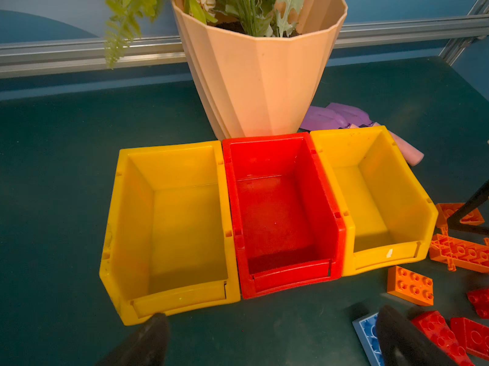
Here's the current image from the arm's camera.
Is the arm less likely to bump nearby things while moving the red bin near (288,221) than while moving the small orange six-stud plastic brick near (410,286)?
no

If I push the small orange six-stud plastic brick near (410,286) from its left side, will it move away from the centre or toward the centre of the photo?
away from the centre

